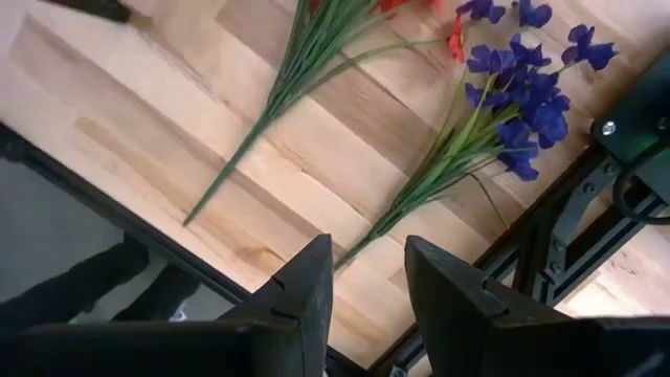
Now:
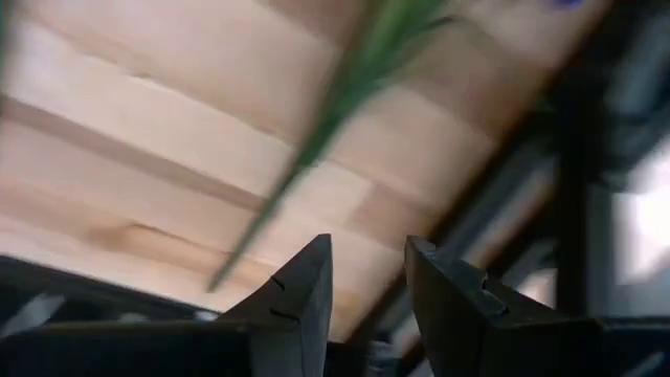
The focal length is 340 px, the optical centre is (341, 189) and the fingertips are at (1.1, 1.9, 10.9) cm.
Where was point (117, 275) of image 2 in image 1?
[241, 279]
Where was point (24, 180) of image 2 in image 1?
[221, 211]
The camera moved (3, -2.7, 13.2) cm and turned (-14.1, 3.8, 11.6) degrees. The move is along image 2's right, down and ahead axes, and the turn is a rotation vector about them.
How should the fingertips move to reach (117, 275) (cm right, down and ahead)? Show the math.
Match in image 1: (241, 279)
Lens distortion: small
Without the rotation = (241, 279) rotated by (14.1, -3.8, -11.6) degrees = (232, 215)
Parallax in x = 232 - 117 = 115 px
Pixels from centre = 232 - 341 = -109 px
Depth = (focal length × move right - pixels from centre × move ahead) / parallax = (340 × 3 - (-109) × 13.2) / 115 = (1020 - (-1438.8)) / 115 = 2458.8 / 115 = 21.4 cm
Right of the camera ≈ -14.3 cm
Down from the camera ≈ 5.5 cm
From the fingertips = (right, down, depth) - fingertips = (-14.3, 5.5, 21.4) - (1.1, 1.9, 10.9) = (-15.4, 3.6, 10.5) cm
Between the fingers? no
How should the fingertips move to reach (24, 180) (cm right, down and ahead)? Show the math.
Match in image 1: (221, 211)
Lens distortion: small
Without the rotation = (221, 211) rotated by (14.1, -3.8, -11.6) degrees = (193, 154)
Parallax in x = 193 - 24 = 169 px
Pixels from centre = 193 - 341 = -148 px
Depth = (focal length × move right - pixels from centre × move ahead) / parallax = (340 × 3 - (-148) × 13.2) / 169 = (1020 - (-1953.6)) / 169 = 2973.6 / 169 = 17.6 cm
Right of the camera ≈ -16.7 cm
Down from the camera ≈ -0.5 cm
From the fingertips = (right, down, depth) - fingertips = (-16.7, -0.5, 17.6) - (1.1, 1.9, 10.9) = (-17.8, -2.4, 6.7) cm
Between the fingers? no
